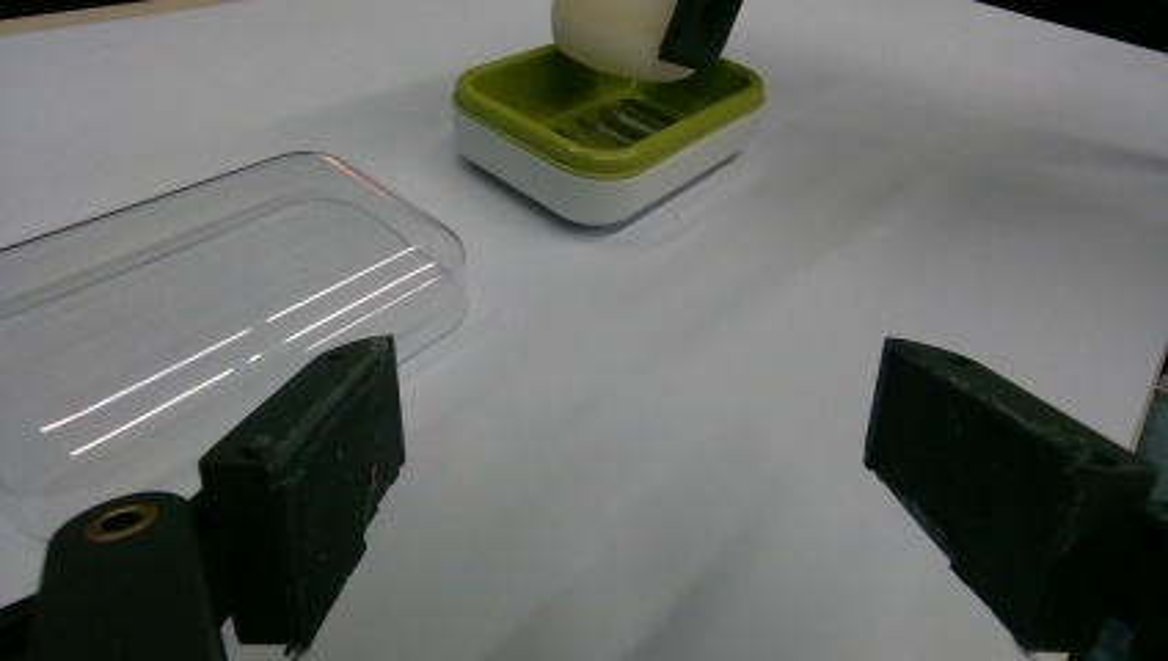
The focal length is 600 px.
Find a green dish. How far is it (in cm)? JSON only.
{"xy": [599, 122], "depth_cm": 29.4}
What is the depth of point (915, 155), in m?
0.327
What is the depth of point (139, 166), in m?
0.247
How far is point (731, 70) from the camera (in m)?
0.289
